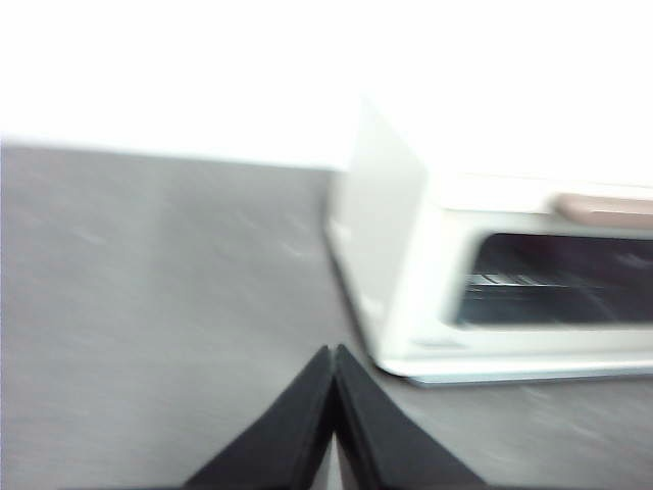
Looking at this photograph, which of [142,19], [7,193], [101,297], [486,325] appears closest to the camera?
[486,325]

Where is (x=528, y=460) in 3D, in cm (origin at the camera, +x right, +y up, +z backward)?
(14.6, -16.2, -35.0)

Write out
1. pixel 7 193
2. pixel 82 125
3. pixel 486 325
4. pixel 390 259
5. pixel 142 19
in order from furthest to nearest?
1. pixel 82 125
2. pixel 142 19
3. pixel 7 193
4. pixel 486 325
5. pixel 390 259

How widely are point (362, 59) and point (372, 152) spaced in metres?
0.384

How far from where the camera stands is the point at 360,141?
0.406m

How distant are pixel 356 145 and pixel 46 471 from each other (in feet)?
1.088

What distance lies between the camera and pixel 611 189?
304 mm

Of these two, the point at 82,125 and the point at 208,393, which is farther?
the point at 82,125

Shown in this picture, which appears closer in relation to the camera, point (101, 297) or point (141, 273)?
point (101, 297)

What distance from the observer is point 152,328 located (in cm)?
40.0

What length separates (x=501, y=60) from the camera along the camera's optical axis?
739 mm

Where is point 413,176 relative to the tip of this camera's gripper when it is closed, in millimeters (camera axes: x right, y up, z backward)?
(51, 75, -177)

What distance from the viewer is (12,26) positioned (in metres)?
0.592

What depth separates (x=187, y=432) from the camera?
0.324 m

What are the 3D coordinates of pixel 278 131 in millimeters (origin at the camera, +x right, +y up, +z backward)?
(-90, 183, -740)

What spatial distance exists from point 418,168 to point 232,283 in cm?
25.2

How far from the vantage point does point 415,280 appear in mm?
324

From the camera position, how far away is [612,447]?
1.223 ft

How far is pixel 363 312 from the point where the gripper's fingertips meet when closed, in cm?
28.3

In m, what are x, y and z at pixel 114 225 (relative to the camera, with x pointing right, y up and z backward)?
(-0.246, 0.023, -0.522)

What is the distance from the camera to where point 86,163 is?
2.066ft

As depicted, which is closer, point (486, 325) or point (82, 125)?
point (486, 325)

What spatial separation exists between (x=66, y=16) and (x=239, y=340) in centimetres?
50.0

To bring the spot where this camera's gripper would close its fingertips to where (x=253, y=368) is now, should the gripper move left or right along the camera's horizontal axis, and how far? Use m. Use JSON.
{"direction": "left", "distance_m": 0.067}

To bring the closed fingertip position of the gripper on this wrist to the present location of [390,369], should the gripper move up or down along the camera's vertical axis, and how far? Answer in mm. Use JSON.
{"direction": "down", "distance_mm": 69}

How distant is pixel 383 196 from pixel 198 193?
340 millimetres

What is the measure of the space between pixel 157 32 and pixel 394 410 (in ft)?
2.225
